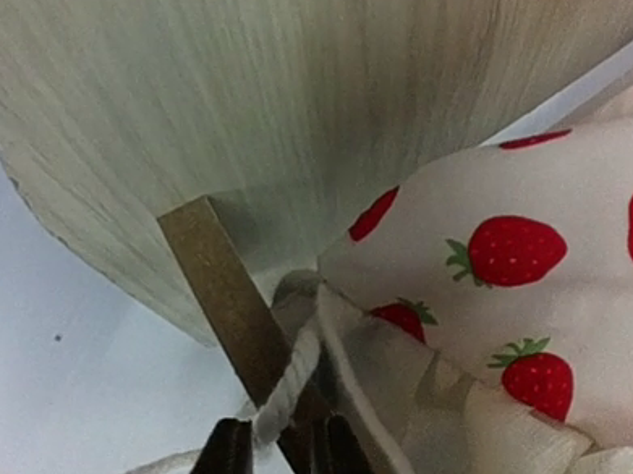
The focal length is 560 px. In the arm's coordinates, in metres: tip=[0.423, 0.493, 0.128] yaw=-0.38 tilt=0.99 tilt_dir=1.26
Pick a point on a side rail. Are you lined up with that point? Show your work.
Side rail: pixel (219, 295)
Where the gripper would land, going straight down: (282, 441)
Error right in the picture ≈ -0.013 m
Error up in the picture ≈ 0.029 m
Picture right, in the arm's axes = (cos(yaw), sin(yaw)) = (cos(-0.38), sin(-0.38)) = (0.929, -0.371)
Picture up, in the arm's axes = (-sin(yaw), cos(yaw)) = (0.371, 0.929)
Move = error right * picture right + error up * picture up = -0.013 * (0.929, -0.371) + 0.029 * (0.371, 0.929) = (-0.001, 0.032) m
New position = tip + move = (0.423, 0.493) + (-0.001, 0.032) = (0.422, 0.525) m
Length of the move = sqrt((-0.001)^2 + 0.032^2) = 0.032 m
Lined up (within 0.02 m)? 0.032 >= 0.02, so no
